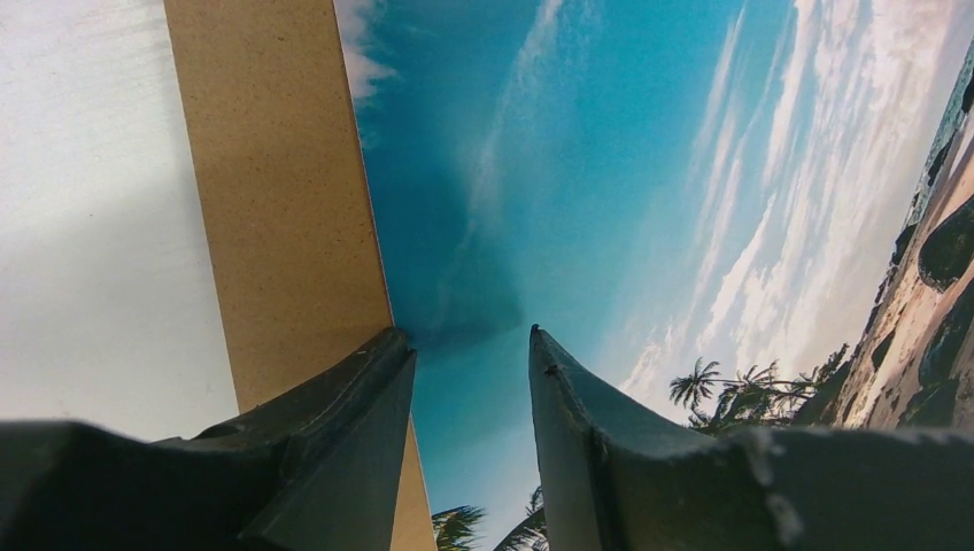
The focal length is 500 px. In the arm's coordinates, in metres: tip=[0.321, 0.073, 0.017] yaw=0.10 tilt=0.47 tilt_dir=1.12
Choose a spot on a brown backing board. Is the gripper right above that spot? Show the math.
Brown backing board: pixel (255, 46)
Going straight down, the gripper lands at: (460, 320)
Gap right in the picture ≈ -0.045 m
Gap up in the picture ≈ 0.080 m
Picture right, in the arm's axes = (cos(yaw), sin(yaw)) = (cos(0.10), sin(0.10)) = (0.995, 0.100)
Picture up, in the arm's axes = (-sin(yaw), cos(yaw)) = (-0.100, 0.995)
Move = gap right × picture right + gap up × picture up = -0.045 × (0.995, 0.100) + 0.080 × (-0.100, 0.995) = (-0.053, 0.075) m
Target = tip + move = (0.321, 0.073) + (-0.053, 0.075) = (0.268, 0.148) m
Distance to move = √((-0.053)² + 0.075²) = 0.092 m
Lined up (within 0.02 m)? 0.092 ≥ 0.02, so no
